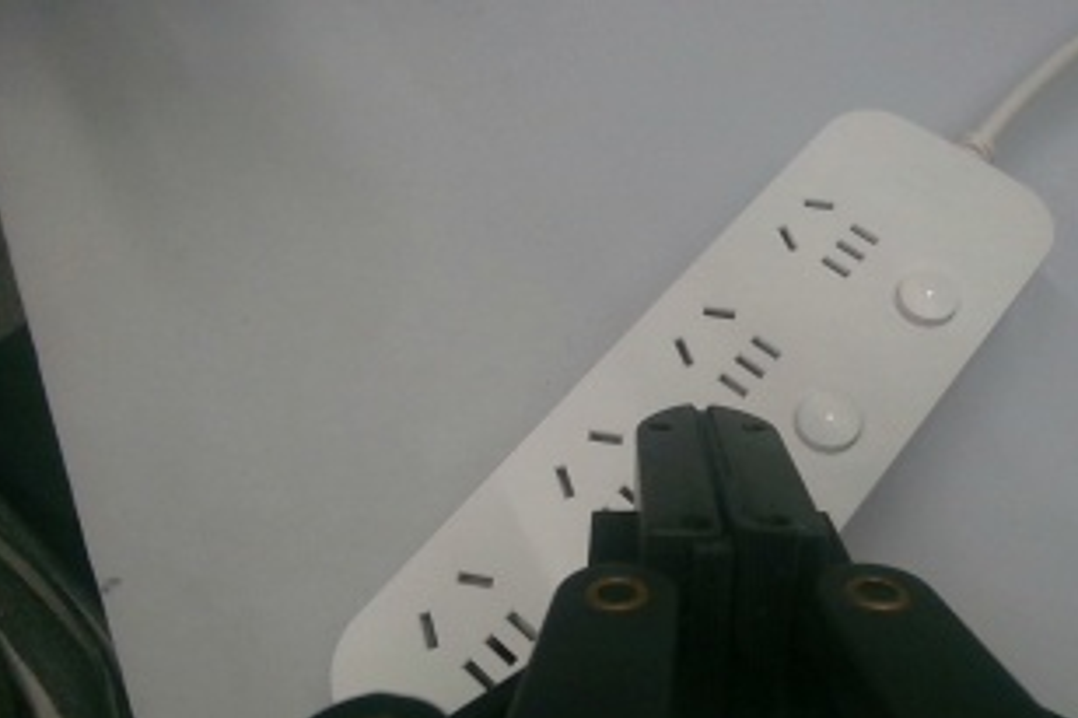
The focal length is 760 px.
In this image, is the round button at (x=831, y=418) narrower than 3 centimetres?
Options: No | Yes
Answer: Yes
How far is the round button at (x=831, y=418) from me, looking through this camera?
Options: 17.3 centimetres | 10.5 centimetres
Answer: 17.3 centimetres
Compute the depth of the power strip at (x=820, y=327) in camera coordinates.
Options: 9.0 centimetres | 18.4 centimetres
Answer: 18.4 centimetres
